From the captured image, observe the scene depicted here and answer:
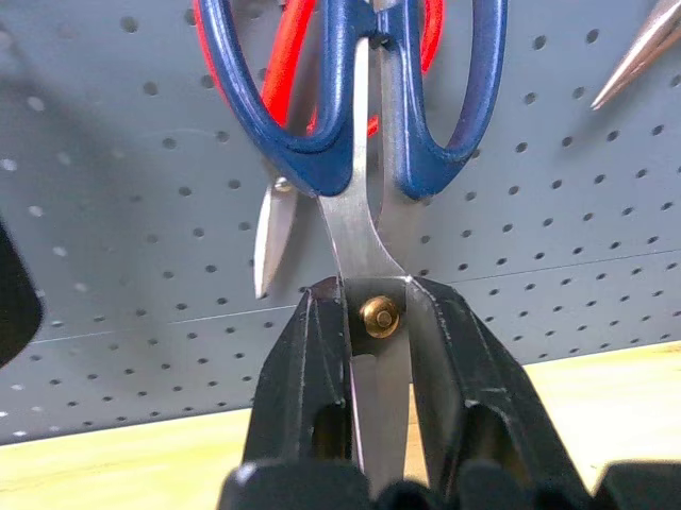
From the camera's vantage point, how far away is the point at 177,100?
0.181m

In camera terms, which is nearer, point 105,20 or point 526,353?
point 105,20

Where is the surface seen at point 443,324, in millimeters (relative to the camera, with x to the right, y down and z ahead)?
(19, 13, 78)

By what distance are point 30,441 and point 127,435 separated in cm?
7.7

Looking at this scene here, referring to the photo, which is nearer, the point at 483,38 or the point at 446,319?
the point at 446,319

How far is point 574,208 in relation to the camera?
9.39 inches

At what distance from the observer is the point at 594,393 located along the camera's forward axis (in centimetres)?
30.6

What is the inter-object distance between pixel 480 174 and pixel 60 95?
0.199 metres

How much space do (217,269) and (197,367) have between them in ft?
0.295

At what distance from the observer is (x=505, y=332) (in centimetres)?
29.6

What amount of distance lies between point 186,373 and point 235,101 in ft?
0.830

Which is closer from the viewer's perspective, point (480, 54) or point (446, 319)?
point (446, 319)

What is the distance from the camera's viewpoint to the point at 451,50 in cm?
18.0

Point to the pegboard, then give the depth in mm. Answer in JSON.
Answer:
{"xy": [118, 235], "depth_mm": 219}

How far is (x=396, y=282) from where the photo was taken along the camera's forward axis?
0.099 metres

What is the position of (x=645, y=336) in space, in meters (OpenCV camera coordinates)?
(0.232, 0.061, 0.316)

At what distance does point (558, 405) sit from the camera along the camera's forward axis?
0.989ft

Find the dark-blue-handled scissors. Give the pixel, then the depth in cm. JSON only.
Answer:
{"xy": [367, 118], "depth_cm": 9.6}

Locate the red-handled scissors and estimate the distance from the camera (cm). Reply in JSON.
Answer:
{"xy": [282, 64], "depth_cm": 15.6}

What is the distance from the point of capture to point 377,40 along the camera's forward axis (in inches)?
3.76
